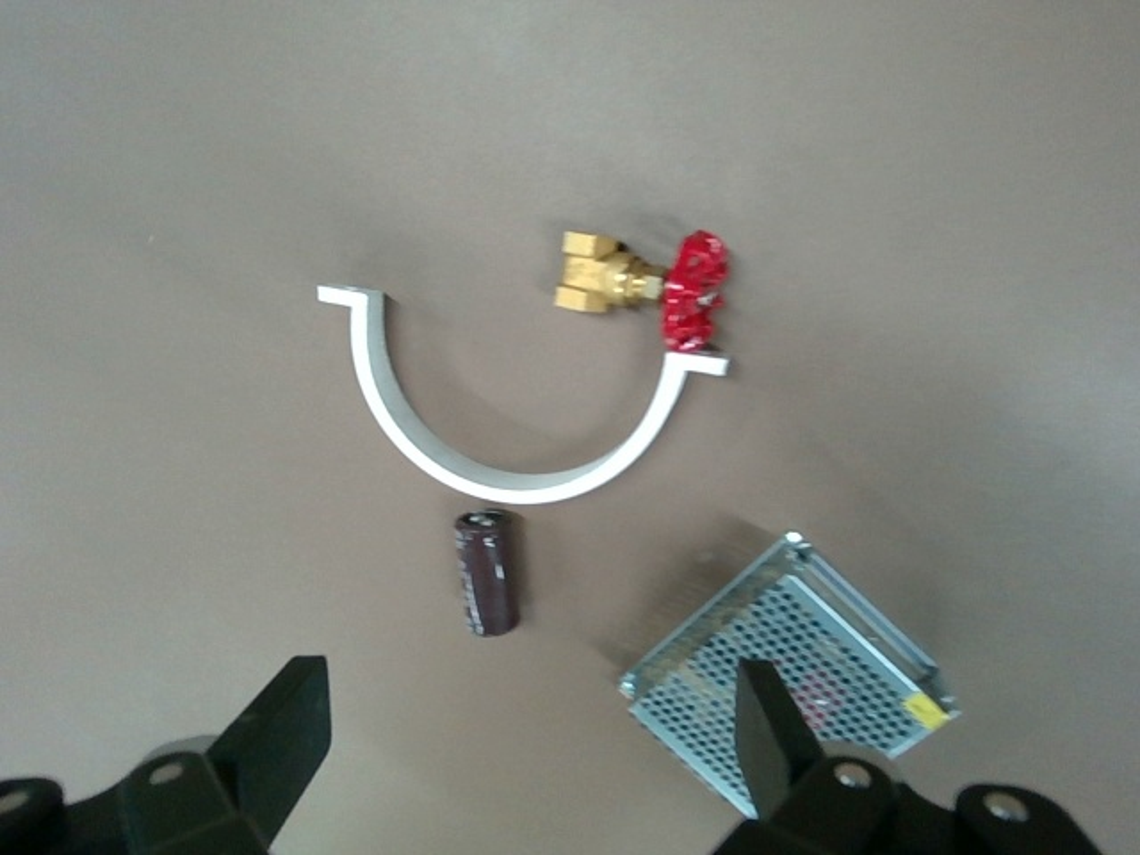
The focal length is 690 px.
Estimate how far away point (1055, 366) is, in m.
0.30
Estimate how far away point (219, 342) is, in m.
0.38
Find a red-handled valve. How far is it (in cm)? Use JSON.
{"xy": [699, 271], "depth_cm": 28.3}
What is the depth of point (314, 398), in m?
0.38
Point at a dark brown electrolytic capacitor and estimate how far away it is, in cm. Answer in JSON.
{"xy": [485, 533], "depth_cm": 35.4}
